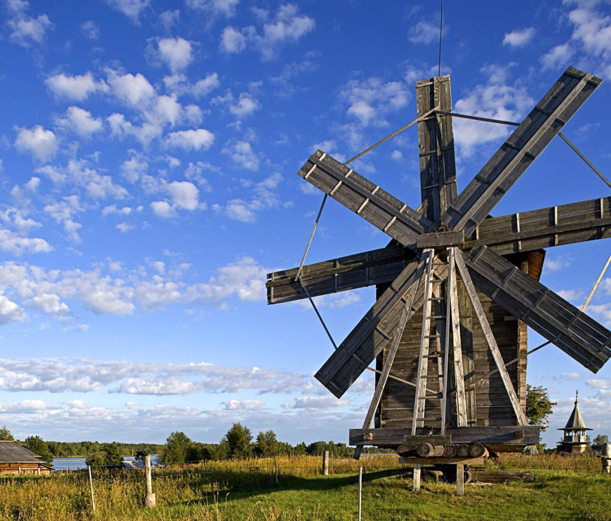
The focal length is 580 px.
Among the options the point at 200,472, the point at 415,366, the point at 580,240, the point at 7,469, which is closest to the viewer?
the point at 580,240

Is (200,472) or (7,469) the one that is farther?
(7,469)

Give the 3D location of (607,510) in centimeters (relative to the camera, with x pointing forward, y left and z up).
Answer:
(1206, -628, -520)

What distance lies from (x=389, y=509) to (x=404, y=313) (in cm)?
420

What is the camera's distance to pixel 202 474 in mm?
18494

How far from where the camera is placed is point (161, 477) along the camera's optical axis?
58.8 ft

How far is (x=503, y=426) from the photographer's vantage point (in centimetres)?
1121

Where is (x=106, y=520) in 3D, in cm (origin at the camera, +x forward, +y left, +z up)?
(1236, 426, -557)

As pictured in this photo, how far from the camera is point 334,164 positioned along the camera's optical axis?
14424 mm

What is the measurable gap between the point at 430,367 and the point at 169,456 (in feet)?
92.6

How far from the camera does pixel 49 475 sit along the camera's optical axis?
20.8 meters

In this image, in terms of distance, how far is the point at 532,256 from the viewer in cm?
1465

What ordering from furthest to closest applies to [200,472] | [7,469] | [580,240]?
[7,469]
[200,472]
[580,240]

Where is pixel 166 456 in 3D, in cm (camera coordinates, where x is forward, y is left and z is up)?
(3727, 896, -1267)

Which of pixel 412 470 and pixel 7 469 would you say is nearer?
pixel 412 470

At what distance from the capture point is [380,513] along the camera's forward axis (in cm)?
1216

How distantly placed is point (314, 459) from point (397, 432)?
1104cm

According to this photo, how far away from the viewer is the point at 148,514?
1349 cm

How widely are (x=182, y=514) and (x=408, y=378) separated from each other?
6.18 metres

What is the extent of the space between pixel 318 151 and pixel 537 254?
6130mm

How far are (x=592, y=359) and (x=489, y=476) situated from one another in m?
5.12

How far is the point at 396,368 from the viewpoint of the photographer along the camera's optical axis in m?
14.8

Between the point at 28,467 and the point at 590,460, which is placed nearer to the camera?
the point at 590,460
